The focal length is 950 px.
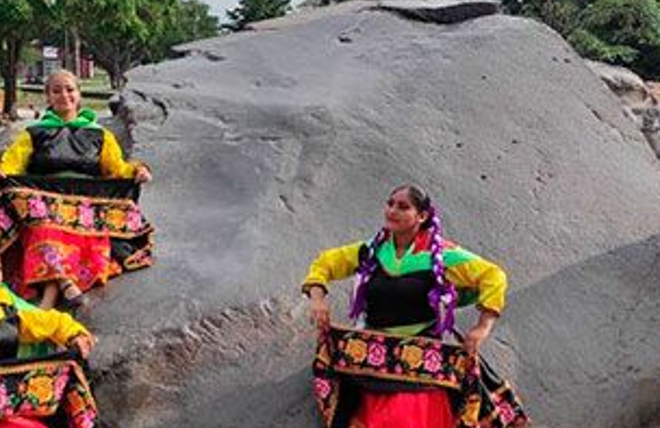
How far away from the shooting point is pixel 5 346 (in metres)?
3.59

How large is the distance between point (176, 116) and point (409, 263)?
2461mm

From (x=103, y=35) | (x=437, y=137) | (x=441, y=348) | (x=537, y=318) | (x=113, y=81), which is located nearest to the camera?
(x=441, y=348)

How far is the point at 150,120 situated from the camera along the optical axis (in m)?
5.70

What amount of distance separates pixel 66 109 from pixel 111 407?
4.94 feet

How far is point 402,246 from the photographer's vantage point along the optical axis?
3.74 meters

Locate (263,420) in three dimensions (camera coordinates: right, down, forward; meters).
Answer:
(-0.27, 0.84, 4.00)

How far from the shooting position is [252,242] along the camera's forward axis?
463 cm

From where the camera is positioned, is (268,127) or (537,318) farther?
(268,127)

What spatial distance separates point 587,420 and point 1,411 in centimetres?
232

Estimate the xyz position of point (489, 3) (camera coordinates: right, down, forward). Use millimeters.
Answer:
(1187, -1566, 6948)

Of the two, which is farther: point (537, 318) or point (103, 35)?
point (103, 35)

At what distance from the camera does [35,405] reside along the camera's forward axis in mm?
3545

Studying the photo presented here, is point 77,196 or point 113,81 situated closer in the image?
point 77,196

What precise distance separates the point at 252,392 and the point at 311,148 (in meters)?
1.64

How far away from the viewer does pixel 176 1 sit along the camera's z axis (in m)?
30.7

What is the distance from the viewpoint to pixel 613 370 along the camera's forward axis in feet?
14.0

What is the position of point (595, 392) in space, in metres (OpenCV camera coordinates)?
(1.17, 0.78, 4.16)

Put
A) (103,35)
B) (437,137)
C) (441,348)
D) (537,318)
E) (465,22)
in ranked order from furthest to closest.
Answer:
1. (103,35)
2. (465,22)
3. (437,137)
4. (537,318)
5. (441,348)

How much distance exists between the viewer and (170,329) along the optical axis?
415 centimetres

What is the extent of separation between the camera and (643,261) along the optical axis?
4804 mm

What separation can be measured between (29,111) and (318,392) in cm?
2794

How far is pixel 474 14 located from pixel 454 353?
3772mm
